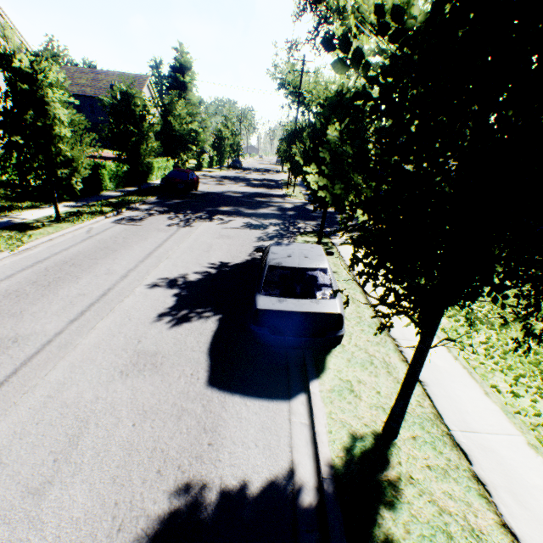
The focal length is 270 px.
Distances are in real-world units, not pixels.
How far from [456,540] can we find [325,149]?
14.9ft

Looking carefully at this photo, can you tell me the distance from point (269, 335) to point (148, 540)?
9.91 feet

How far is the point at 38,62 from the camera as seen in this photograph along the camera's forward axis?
30.2 feet

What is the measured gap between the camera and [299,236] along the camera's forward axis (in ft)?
43.7

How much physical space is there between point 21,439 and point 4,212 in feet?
41.3

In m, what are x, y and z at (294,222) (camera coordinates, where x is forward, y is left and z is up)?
(16.09, -1.38, 2.89)

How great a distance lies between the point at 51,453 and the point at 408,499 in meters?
4.43

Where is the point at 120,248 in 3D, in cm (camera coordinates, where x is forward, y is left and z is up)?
(977, 545, 84)

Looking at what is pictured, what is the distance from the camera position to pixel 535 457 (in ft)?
12.9

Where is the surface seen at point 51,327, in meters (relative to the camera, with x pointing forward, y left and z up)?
(5.54, 4.50, -1.13)

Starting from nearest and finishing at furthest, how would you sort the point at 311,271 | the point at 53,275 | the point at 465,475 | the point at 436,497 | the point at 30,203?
the point at 436,497 → the point at 465,475 → the point at 311,271 → the point at 53,275 → the point at 30,203

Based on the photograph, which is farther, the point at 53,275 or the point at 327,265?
the point at 53,275

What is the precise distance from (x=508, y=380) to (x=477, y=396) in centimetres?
127

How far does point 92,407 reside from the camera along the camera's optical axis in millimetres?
4023

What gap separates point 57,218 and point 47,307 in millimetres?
7279

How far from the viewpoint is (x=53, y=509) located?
2906 mm

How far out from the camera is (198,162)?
40406 millimetres

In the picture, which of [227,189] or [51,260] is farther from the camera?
[227,189]

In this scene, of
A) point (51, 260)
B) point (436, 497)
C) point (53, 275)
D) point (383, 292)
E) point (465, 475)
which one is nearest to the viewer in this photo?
point (383, 292)

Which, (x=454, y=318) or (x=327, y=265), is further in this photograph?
(x=454, y=318)

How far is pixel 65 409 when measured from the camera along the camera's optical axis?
156 inches

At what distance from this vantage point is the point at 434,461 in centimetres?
372

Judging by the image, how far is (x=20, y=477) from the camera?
3.14m
